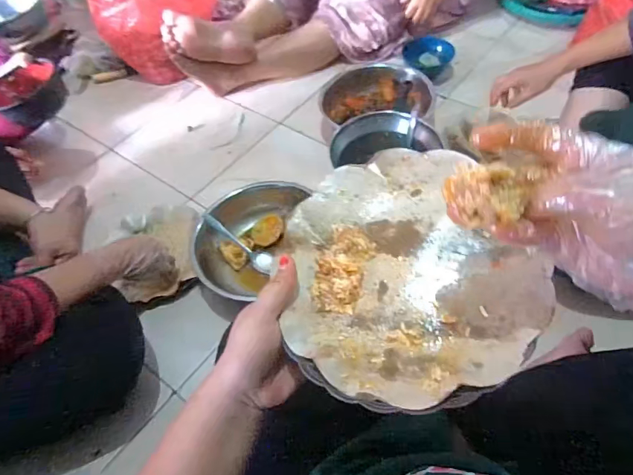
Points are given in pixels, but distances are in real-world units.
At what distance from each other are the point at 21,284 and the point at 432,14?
3.672 feet

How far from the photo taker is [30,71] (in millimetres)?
898

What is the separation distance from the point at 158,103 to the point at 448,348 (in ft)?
3.54

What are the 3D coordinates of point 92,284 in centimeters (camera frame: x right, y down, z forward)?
(-33.2, 6.9, 66.9)

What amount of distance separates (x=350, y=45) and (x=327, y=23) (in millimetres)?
82

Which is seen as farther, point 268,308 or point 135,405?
point 135,405

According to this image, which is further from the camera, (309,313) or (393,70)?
(393,70)

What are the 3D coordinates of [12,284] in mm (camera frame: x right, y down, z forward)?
(-394, 62, 591)

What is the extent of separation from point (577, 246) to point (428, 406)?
14.5 cm

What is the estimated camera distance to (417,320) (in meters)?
0.35

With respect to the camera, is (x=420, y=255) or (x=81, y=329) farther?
(x=81, y=329)

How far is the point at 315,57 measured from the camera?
114.6cm

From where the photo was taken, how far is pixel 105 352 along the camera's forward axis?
0.68m

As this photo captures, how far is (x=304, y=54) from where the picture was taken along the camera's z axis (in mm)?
1137

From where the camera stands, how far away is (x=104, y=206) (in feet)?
3.19

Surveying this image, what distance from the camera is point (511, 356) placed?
30.5 centimetres

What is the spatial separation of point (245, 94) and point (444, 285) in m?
0.96

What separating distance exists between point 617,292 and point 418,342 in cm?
14.0

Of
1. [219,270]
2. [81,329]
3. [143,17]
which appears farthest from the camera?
[143,17]

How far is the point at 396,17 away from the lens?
3.765 ft

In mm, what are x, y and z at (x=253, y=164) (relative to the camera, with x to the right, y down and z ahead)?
(-147, -170, 1035)

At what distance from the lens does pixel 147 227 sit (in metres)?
0.90

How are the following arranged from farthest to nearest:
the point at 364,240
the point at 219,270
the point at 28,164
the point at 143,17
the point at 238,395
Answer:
the point at 143,17 > the point at 28,164 > the point at 219,270 > the point at 364,240 > the point at 238,395
